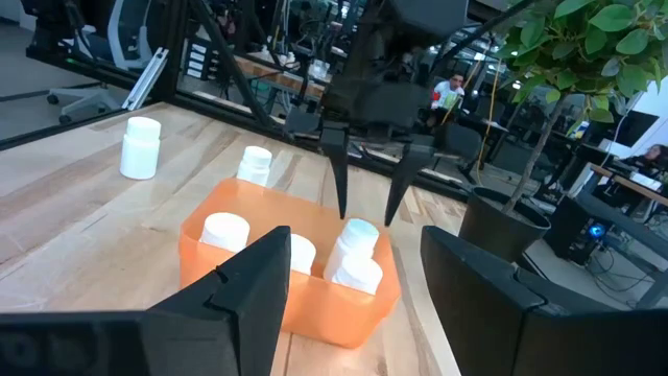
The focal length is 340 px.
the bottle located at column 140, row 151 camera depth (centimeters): 40.7
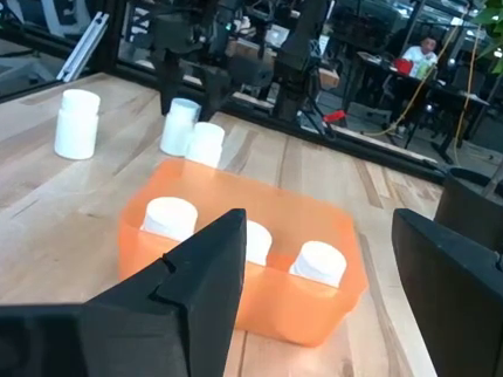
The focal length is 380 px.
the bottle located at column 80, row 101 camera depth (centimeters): 40.2
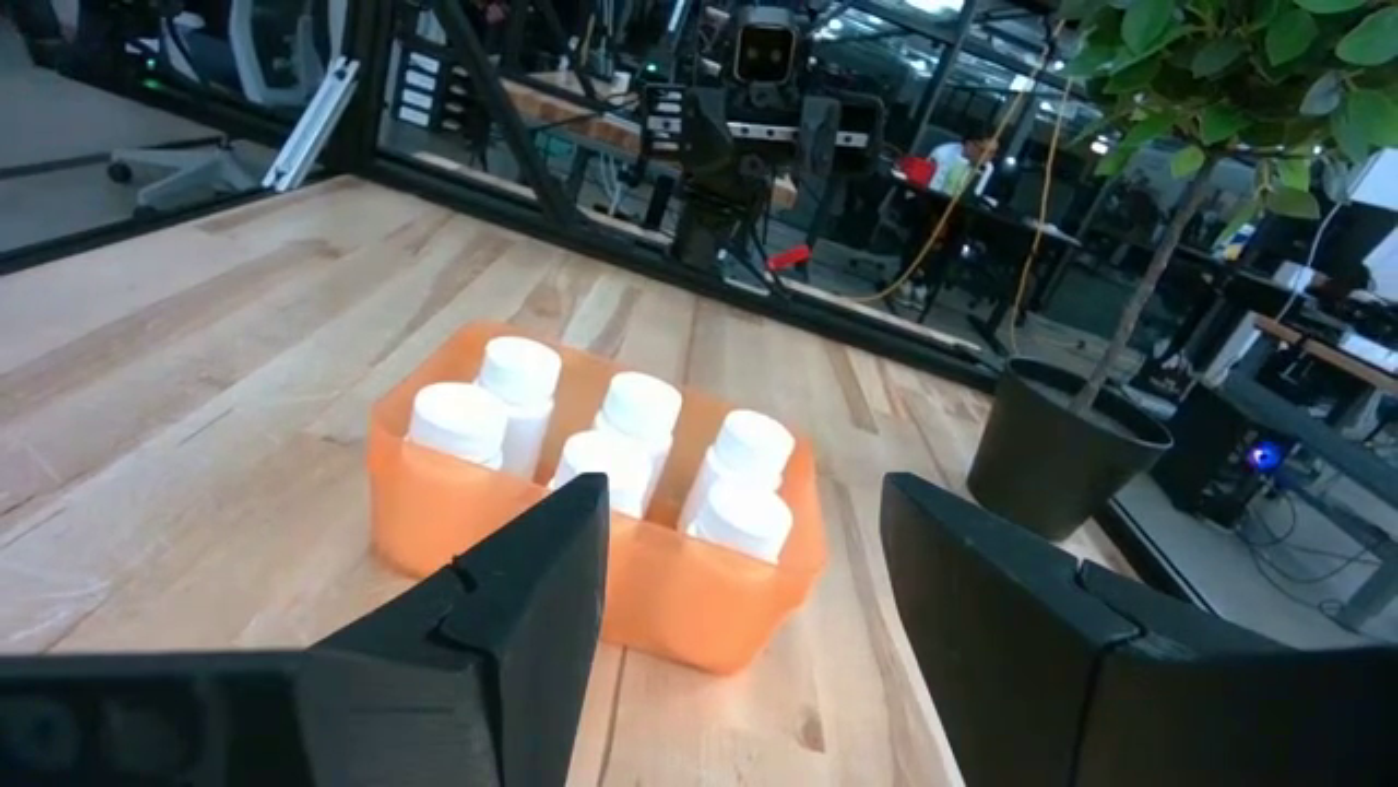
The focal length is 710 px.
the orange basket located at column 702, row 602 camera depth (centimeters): 27.2
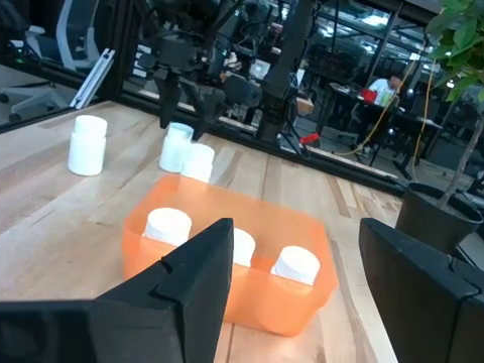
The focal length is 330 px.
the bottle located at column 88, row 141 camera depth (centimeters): 40.3
